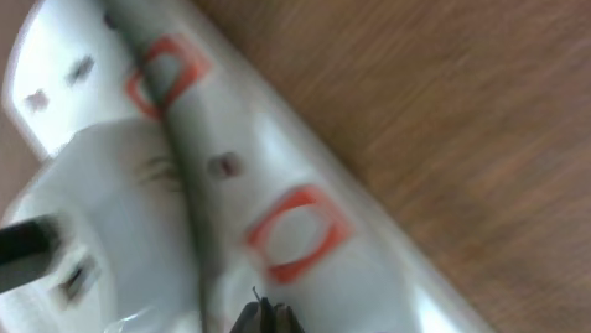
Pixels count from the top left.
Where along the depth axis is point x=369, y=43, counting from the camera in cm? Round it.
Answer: ~10 cm.
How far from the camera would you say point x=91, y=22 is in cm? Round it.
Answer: ~11 cm.
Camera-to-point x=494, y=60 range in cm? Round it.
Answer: ~9 cm.
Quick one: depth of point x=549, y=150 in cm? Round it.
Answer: ~9 cm.
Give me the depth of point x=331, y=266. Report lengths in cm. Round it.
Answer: ~9 cm.
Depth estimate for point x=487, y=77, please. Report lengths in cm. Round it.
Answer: ~9 cm.
